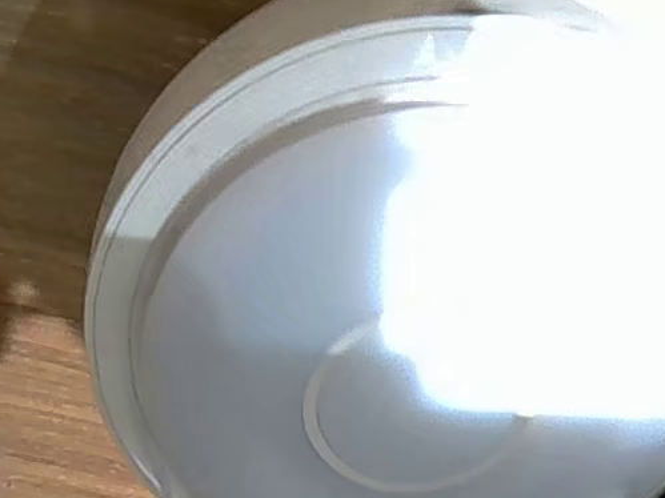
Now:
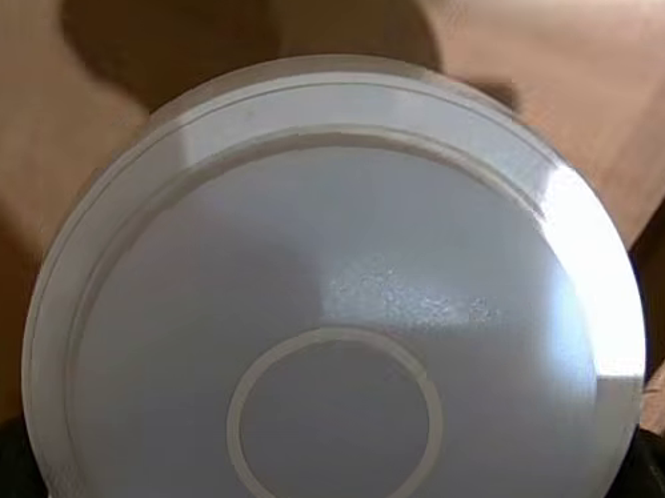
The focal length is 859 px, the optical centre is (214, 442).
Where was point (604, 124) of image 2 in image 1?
hidden
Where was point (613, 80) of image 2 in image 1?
hidden
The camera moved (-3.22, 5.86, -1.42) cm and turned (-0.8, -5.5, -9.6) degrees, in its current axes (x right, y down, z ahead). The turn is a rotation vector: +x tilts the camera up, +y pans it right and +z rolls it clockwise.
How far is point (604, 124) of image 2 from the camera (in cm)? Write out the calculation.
Match in image 1: hidden, so can't triangulate
Estimated depth ≈ 26.9 cm
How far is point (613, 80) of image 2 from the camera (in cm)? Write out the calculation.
Match in image 1: hidden, so can't triangulate
Estimated depth ≈ 26.2 cm
